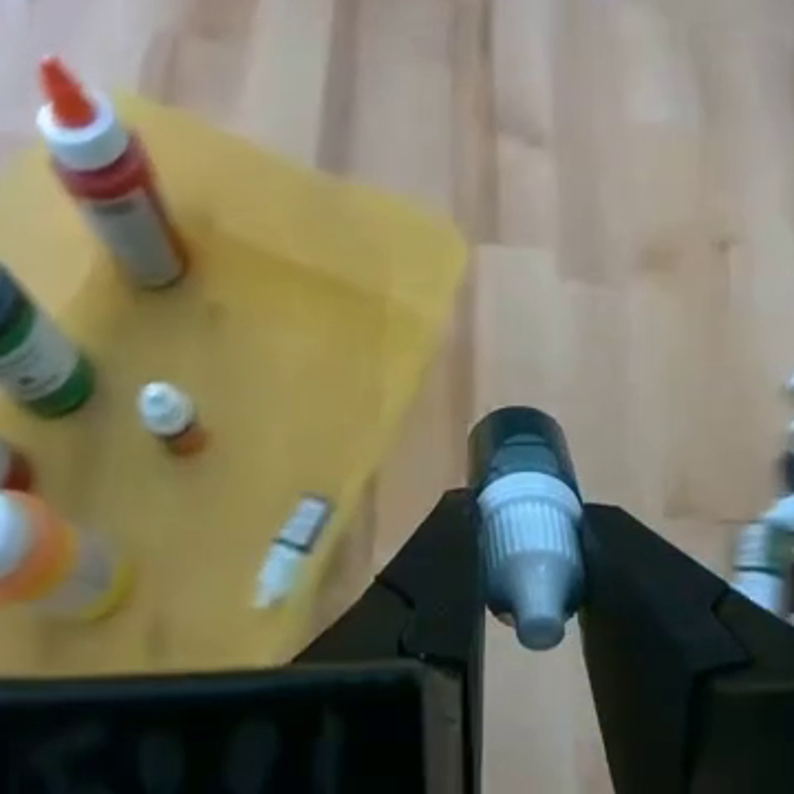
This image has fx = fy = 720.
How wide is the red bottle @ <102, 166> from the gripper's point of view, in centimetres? 3.2
